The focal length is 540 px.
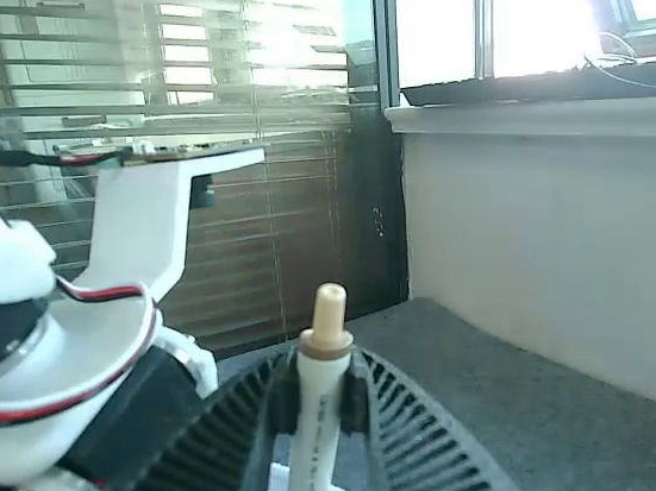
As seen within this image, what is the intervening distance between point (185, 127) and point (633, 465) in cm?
59.3

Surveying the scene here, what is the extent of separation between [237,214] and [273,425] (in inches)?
24.60

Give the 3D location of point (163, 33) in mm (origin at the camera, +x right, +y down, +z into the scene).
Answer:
(-195, -252, 658)

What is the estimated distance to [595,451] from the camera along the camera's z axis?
1.406ft

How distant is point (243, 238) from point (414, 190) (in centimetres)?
24.7

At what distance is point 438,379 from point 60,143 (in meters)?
0.494

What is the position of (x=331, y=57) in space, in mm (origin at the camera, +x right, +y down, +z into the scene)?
(5, -264, 763)

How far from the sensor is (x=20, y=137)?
601 millimetres

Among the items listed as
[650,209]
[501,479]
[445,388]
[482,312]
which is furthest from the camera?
[482,312]

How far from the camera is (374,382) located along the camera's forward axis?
0.374ft

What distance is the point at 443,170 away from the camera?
2.270 ft

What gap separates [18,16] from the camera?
0.586 m

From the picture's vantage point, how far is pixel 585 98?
46.7cm

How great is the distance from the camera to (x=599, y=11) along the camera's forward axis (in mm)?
885

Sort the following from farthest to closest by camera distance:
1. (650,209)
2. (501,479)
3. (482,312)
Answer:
(482,312)
(650,209)
(501,479)

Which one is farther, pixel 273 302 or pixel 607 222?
pixel 273 302

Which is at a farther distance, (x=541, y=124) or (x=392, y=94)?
(x=392, y=94)

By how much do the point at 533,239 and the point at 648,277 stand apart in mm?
130

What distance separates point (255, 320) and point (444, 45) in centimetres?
49.4

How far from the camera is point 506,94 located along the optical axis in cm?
53.8

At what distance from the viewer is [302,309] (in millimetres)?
780

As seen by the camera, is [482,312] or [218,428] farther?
[482,312]

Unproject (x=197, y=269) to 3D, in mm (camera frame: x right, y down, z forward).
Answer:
(-170, 31, 708)
